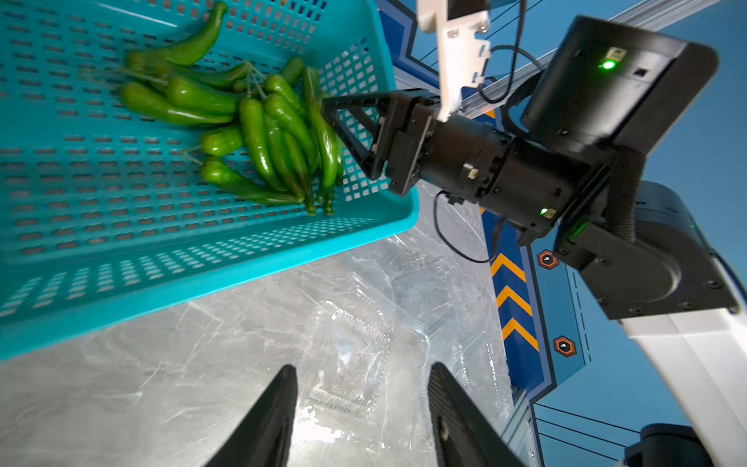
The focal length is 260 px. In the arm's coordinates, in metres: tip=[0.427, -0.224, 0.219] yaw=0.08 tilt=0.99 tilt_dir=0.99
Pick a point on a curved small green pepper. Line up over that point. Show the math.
Curved small green pepper: at (144, 101)
Where the gripper would land: (216, 332)
Offset right in the image: about -0.079 m
Offset up in the image: about 0.167 m
Image right, in the arm's axes = (cos(yaw), sin(yaw)) = (cos(0.08), sin(0.08)) = (0.997, 0.080)
Image up, in the arm's axes = (-sin(yaw), cos(yaw)) = (-0.080, 0.997)
Move = offset right * image right + offset up * image up = -0.079 * (0.997, 0.080) + 0.167 * (-0.080, 0.997) = (-0.092, 0.160) m
Target = tip + move = (0.427, -0.224) + (-0.092, 0.160) = (0.335, -0.064) m
Length of the move = sqrt((-0.092)^2 + 0.160^2) = 0.185 m
Lined up to begin with (within 0.02 m)? 0.185 >= 0.02, so no
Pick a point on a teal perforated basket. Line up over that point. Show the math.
Teal perforated basket: at (123, 239)
Where the gripper would land: (216, 332)
Offset right in the image: about -0.075 m
Offset up in the image: about 0.069 m
Image right, in the arm's axes = (cos(yaw), sin(yaw)) = (cos(0.08), sin(0.08)) = (0.997, 0.080)
Image up, in the arm's axes = (-sin(yaw), cos(yaw)) = (-0.080, 0.997)
Move = offset right * image right + offset up * image up = -0.075 * (0.997, 0.080) + 0.069 * (-0.080, 0.997) = (-0.080, 0.063) m
Target = tip + move = (0.427, -0.224) + (-0.080, 0.063) = (0.347, -0.161) m
Length of the move = sqrt((-0.080)^2 + 0.063^2) = 0.102 m
Lined up to begin with (within 0.02 m)? 0.102 >= 0.02, so no
